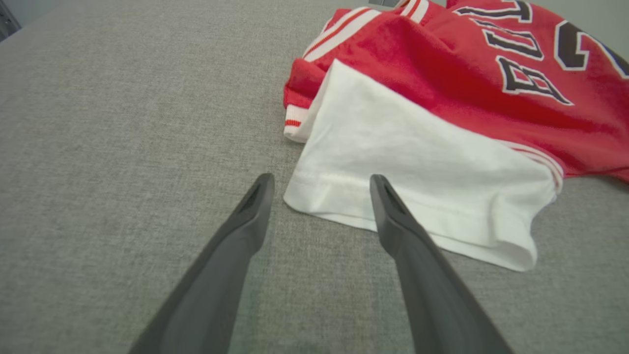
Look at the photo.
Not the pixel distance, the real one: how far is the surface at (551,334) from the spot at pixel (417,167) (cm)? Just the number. 9.3
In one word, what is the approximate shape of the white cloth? Rectangular
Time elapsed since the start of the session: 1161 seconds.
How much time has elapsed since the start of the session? The elapsed time is 1161 seconds.
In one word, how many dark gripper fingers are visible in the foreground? Two
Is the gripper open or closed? The gripper is open.
